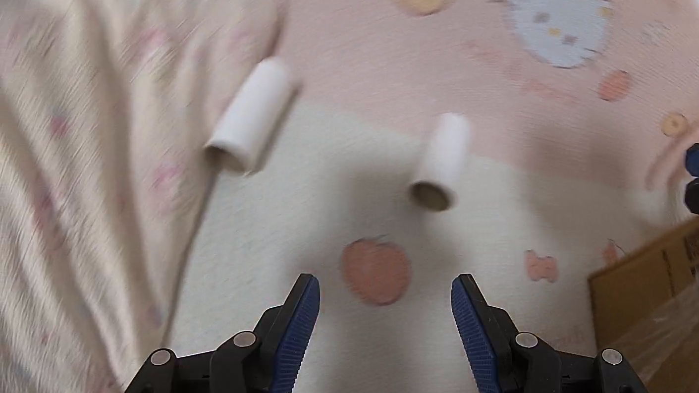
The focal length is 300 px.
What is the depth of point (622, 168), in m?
0.46
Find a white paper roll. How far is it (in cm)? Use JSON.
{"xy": [436, 178], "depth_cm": 25.8}
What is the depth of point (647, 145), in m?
0.43
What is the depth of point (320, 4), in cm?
26.3
